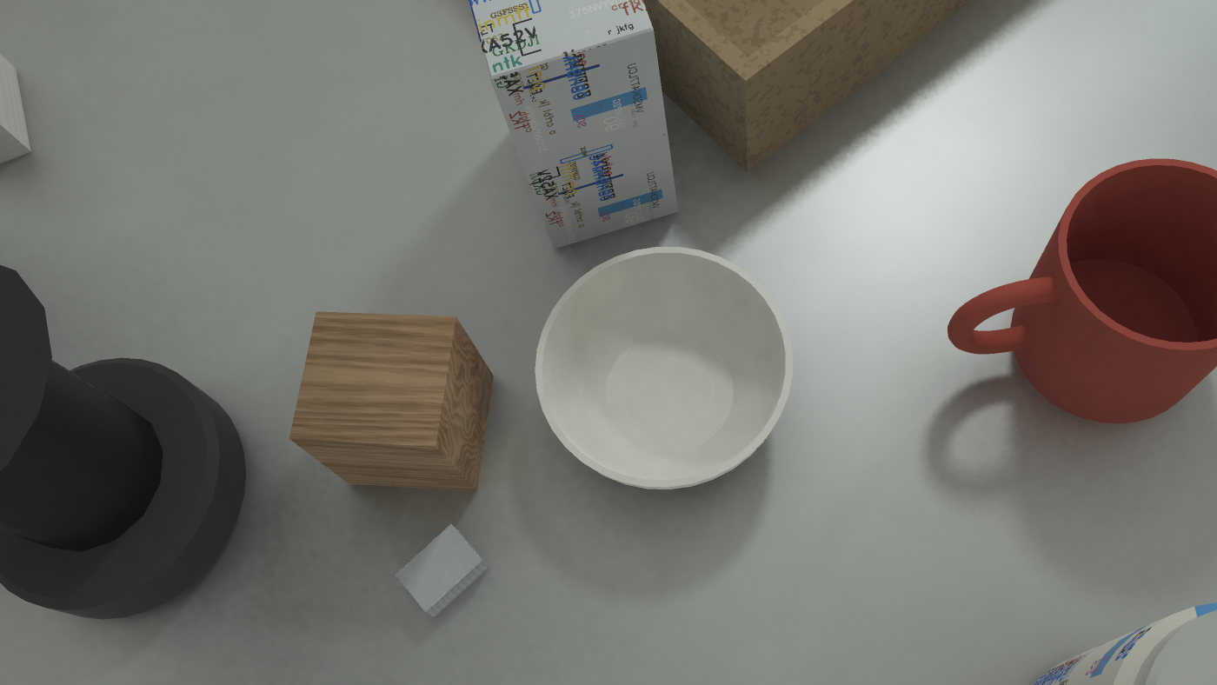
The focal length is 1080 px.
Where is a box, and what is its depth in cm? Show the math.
Position in the image: (581, 109)
Edge pixels: (507, 125), (660, 83)
Size in pixels = √((660 - 507)² + (125 - 83)²) = 159 px
True size ≈ 6.4 cm
Distance = focal length × true size / size in pixels = 1080 × 6.4 / 159 = 43.5 cm
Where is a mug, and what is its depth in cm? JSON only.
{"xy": [1133, 279], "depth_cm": 48.3}
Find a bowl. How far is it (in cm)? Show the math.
Position in the image: (664, 367)
Edge pixels: (598, 472), (729, 262)
Size in pixels = √((729 - 598)² + (472 - 262)²) = 248 px
True size ≈ 10.7 cm
Distance = focal length × true size / size in pixels = 1080 × 10.7 / 248 = 46.6 cm
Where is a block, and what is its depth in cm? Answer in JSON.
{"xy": [394, 401], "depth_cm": 43.5}
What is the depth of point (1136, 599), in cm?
43.5
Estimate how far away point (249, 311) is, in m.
0.539
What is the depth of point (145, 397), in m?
0.488
